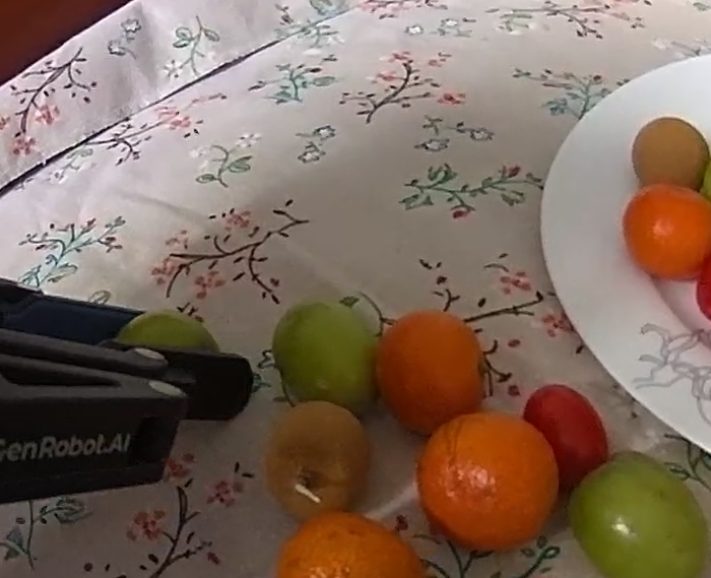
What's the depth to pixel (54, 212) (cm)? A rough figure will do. 32 cm
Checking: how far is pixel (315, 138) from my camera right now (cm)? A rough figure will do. 31 cm
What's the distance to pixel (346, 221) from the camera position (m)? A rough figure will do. 0.27 m
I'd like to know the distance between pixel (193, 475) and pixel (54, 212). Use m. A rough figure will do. 0.17 m
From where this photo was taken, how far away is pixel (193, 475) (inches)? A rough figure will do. 8 in
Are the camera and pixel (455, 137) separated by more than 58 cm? no
